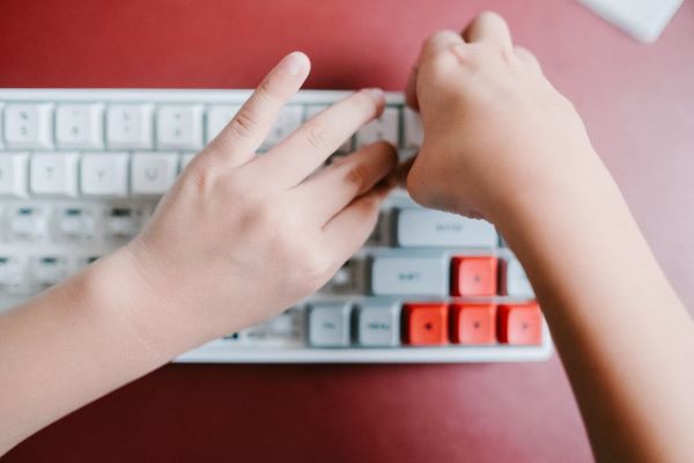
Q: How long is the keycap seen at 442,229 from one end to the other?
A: close to 0.041 m
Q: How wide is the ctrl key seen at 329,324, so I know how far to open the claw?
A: Just about 0.018 m.
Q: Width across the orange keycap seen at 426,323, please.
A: Around 0.017 m, I'd say.
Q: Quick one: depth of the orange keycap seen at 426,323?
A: Estimated at 0.392 m.
